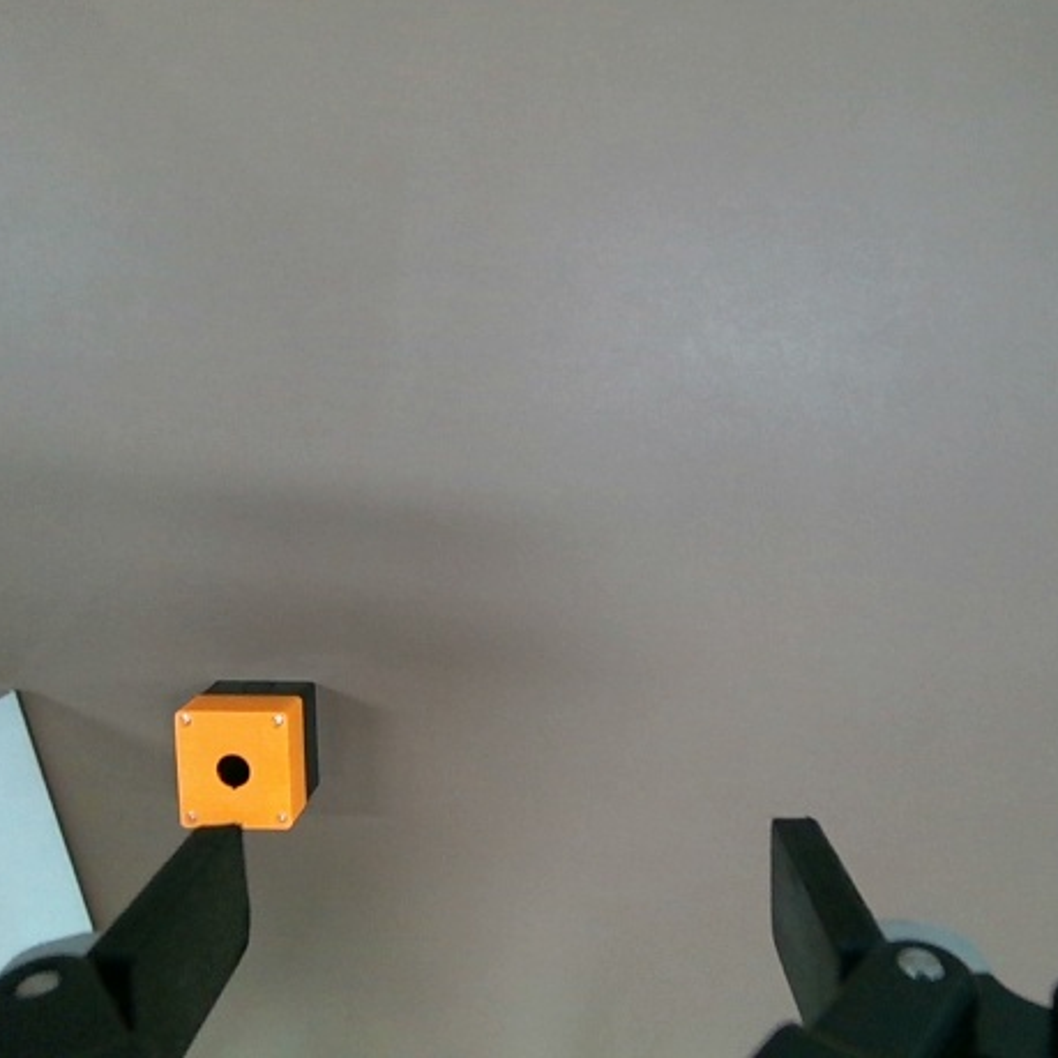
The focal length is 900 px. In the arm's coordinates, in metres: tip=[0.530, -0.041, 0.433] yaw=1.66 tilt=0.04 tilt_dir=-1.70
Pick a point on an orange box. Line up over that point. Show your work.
Orange box: pixel (247, 734)
Where the gripper would land: (571, 527)
Offset right in the image ≈ -0.204 m
Offset up in the image ≈ -0.120 m
Image right, in the arm's axes = (cos(yaw), sin(yaw)) = (cos(1.66), sin(1.66)) = (-0.089, 0.996)
Image up, in the arm's axes = (-sin(yaw), cos(yaw)) = (-0.996, -0.089)
Move = offset right × image right + offset up × image up = -0.204 × (-0.089, 0.996) + (-0.120) × (-0.996, -0.089) = (0.138, -0.193) m
Goal = tip + move = (0.530, -0.041) + (0.138, -0.193) = (0.668, -0.234) m
Distance to move = √(0.138² + (-0.193)²) = 0.237 m
Lined up before the move (within 0.02 m)? 0.237 ≥ 0.02, so no
